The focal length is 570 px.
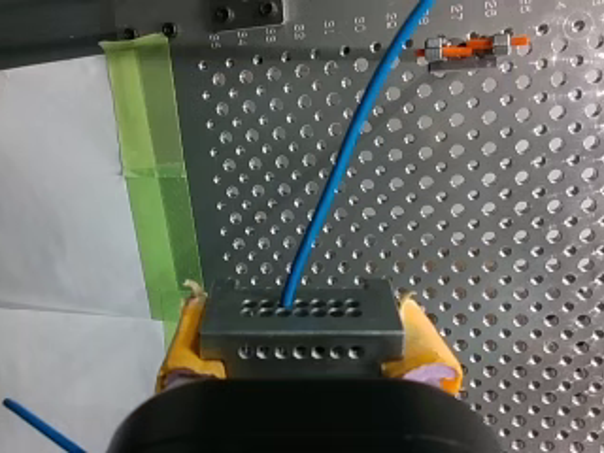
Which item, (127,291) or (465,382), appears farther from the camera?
(127,291)

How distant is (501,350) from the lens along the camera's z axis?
409 mm

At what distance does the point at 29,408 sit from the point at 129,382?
0.12 meters

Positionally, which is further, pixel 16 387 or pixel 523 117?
pixel 16 387

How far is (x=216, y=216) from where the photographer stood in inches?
16.86

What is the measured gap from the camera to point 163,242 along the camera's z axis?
0.44 meters

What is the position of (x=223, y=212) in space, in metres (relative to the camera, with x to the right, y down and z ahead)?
(-0.059, -0.011, 0.426)

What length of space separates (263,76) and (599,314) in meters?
0.28

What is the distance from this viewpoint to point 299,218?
16.31 inches

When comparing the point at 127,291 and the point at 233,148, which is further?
the point at 127,291

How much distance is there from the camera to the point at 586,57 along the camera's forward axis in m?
0.35

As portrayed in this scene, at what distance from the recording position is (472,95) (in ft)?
1.21

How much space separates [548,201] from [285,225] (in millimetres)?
178

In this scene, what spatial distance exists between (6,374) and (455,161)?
443 mm

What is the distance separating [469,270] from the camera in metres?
0.40

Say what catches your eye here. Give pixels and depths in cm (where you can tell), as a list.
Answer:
- orange-and-metal fitting [467, 48]: 21.7 cm
- grey connector [295, 338]
- blue cable [338, 170]
- perforated table [550, 234]: 38.1 cm

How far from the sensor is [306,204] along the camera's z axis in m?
0.41

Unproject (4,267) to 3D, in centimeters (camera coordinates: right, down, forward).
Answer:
(-25.9, 3.5, 49.2)
